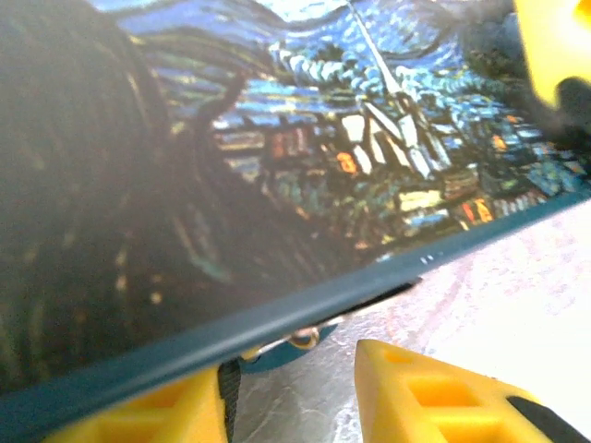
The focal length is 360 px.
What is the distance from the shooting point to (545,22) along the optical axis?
0.054 meters

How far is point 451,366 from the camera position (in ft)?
0.244

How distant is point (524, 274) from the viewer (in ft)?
0.596

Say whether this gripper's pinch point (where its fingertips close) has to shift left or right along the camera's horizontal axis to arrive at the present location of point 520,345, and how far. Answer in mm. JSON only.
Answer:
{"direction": "right", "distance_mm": 101}

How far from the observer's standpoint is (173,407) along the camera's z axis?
6.1 centimetres

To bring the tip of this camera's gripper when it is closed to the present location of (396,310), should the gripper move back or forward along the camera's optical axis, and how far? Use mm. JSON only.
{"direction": "forward", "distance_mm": 41}

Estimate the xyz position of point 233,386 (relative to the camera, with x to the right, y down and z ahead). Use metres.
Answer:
(-0.014, 0.041, 0.090)

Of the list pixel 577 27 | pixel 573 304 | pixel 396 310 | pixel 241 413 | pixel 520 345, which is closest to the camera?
pixel 577 27

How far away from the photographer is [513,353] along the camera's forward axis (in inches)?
6.15

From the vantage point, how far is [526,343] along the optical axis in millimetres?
163

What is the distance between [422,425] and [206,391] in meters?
0.037

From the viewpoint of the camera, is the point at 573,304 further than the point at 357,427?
Yes

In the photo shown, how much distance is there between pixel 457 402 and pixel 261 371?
0.173 ft

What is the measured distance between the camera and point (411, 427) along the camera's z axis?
0.180ft

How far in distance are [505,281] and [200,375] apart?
0.158 m

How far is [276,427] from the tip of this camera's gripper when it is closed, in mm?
23

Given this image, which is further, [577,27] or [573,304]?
[573,304]

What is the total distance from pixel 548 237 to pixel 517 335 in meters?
0.076

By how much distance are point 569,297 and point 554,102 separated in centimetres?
18.0

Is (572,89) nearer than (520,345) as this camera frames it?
Yes

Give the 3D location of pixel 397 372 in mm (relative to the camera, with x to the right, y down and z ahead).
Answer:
(21, 30, 72)

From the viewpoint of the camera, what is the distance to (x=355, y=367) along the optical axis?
0.093 m

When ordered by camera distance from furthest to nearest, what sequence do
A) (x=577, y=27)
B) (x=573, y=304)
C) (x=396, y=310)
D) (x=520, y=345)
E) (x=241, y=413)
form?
(x=573, y=304)
(x=520, y=345)
(x=396, y=310)
(x=241, y=413)
(x=577, y=27)

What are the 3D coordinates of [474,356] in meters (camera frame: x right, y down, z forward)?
(0.073, 0.054, 0.144)

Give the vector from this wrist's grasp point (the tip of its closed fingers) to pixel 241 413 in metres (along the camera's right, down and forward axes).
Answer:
(-0.014, 0.016, 0.003)

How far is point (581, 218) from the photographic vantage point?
0.769ft

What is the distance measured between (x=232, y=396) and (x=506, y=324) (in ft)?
0.434
